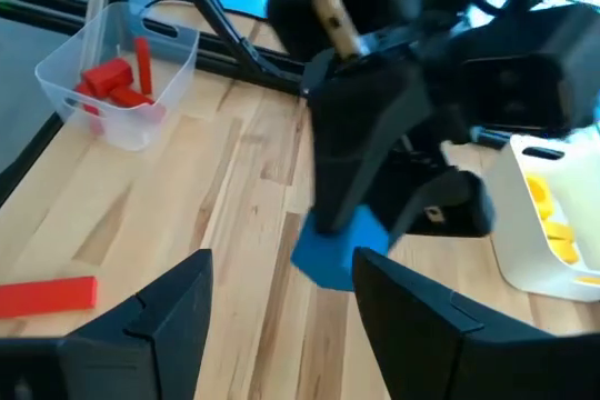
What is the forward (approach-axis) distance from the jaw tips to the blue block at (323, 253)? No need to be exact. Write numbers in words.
Four centimetres.
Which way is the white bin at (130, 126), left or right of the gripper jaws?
Left.
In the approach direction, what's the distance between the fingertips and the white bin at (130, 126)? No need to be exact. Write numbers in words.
Thirty-four centimetres.
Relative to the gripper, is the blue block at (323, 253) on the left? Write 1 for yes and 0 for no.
0
